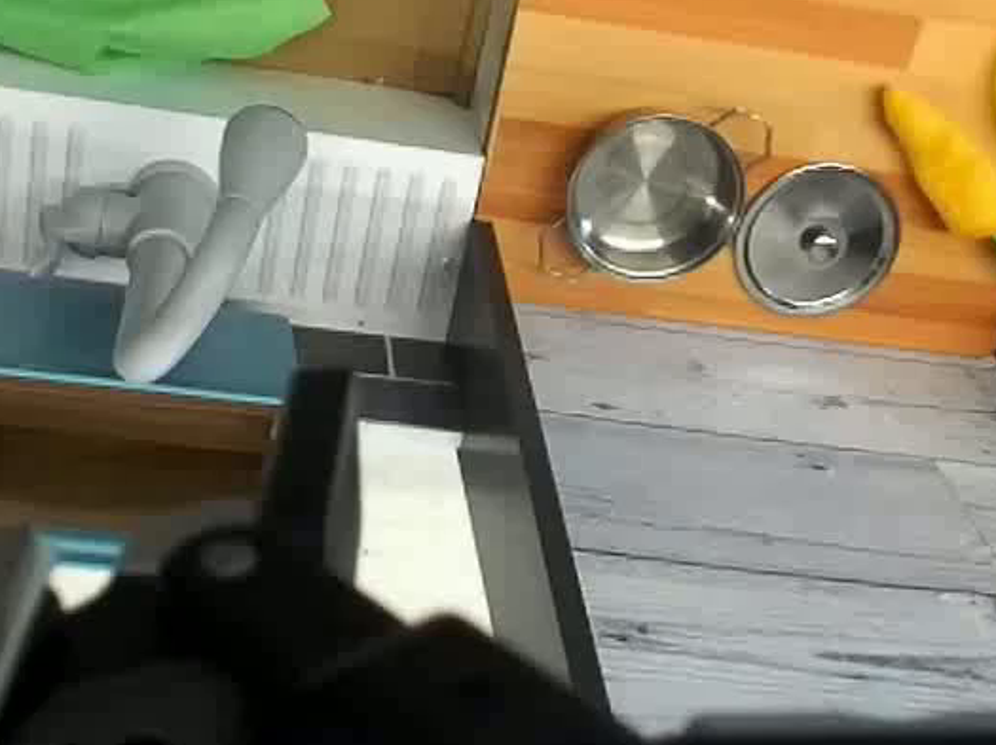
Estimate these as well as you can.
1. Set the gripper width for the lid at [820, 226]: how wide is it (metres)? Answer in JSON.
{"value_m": 0.096}
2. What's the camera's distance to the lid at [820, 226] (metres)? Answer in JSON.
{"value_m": 0.807}
